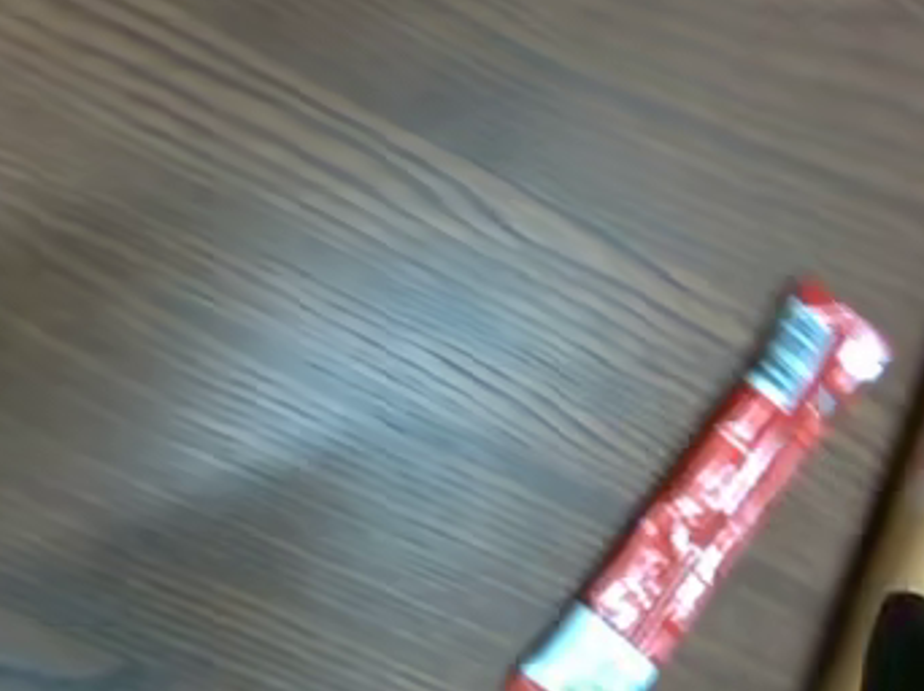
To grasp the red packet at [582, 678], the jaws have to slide right.
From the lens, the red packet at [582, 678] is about 243 millimetres away.
